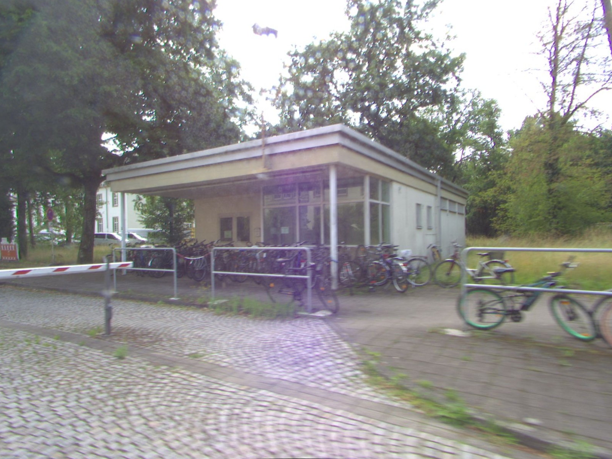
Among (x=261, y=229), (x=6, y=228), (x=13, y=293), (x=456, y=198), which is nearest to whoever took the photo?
(x=13, y=293)

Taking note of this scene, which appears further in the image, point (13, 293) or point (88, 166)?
point (88, 166)

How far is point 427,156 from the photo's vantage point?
22.1 m

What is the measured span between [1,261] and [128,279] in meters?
16.7

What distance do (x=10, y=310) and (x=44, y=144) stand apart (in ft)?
36.0

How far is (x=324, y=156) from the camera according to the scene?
9152mm

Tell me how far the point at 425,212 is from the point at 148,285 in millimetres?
10930

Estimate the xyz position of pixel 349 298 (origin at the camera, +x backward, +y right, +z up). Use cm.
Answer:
(-816, 95, -145)

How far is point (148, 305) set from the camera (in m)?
8.52

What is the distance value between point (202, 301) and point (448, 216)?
14.9 metres

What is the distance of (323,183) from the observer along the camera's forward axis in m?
11.5

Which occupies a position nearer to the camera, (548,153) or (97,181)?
(97,181)

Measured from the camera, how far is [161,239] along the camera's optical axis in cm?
4443

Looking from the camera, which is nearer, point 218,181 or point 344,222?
point 218,181

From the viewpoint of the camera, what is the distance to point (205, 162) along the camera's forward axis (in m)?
11.2

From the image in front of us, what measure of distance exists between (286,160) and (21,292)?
9.12 m

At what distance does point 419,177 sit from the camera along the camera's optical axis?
47.8ft

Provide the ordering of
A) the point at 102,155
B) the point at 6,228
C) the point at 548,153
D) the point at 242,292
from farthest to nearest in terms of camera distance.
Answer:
1. the point at 6,228
2. the point at 548,153
3. the point at 102,155
4. the point at 242,292

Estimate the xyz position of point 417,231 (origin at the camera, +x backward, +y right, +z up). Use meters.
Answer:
(-14.66, 4.31, -0.07)

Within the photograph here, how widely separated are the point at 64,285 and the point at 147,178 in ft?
13.8

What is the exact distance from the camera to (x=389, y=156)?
38.0 feet

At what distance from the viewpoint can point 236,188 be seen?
13.3 m

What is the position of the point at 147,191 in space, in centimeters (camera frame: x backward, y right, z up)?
(-1373, -584, 135)
